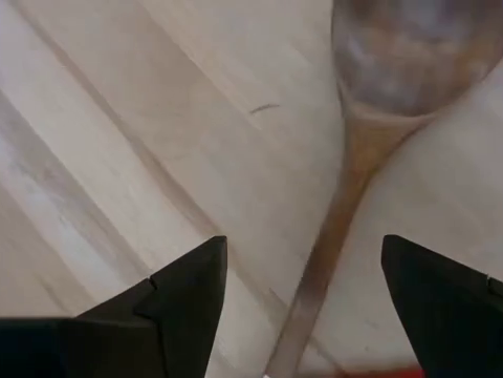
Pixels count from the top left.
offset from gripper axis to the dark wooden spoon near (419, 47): Right by 4 centimetres; up by 6 centimetres.
